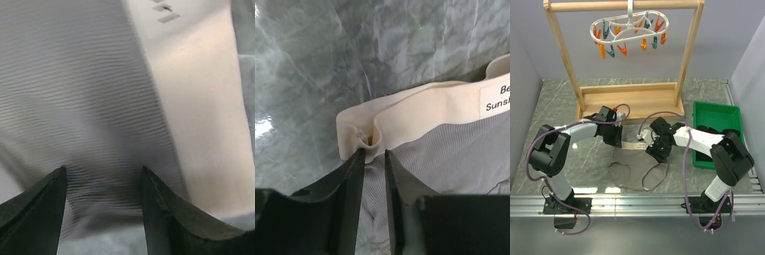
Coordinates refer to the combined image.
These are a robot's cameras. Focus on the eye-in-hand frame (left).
Operator: In gripper-forward terms, how far away is the waistband located at (x=201, y=113) from the tips? Report lengths in mm. A rough figure will do.
Robot: Moving straight along its axis, the tool tip reaches the level of the waistband located at (x=201, y=113) after 16 millimetres.
Operator: Approach-axis distance from fingertips to the grey fabric located at (x=19, y=76), please. Report lengths in mm. A rough figure will do.
Robot: The approach depth from the fingertips to the grey fabric located at (x=19, y=76) is about 28 millimetres.
Operator: is it lined up with the grey fabric located at (x=19, y=76) within 30 millimetres or not
Robot: No
Operator: Sideways move to line up with the waistband located at (x=201, y=113), please. Report lengths in mm. A rough figure will do.
Robot: The side-to-side move that centers the gripper on the waistband located at (x=201, y=113) is 48 millimetres right.
